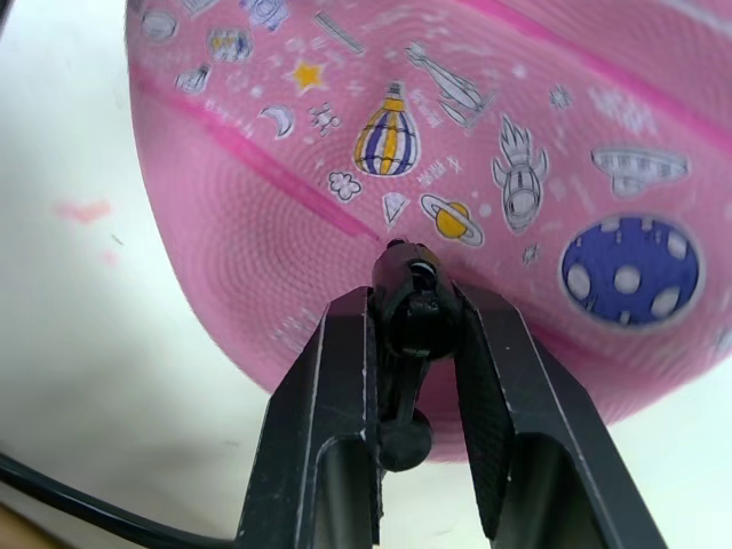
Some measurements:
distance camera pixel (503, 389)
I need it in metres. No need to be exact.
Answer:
It's roughly 0.06 metres from the lens.
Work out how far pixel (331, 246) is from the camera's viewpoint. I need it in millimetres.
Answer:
Somewhere near 114 millimetres.
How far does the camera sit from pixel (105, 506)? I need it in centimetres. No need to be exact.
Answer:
It's about 18 centimetres away.
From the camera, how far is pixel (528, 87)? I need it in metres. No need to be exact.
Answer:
Close to 0.09 metres.
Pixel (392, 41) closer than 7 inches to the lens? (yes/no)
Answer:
yes
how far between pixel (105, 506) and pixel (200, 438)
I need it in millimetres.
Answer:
They're about 42 millimetres apart.
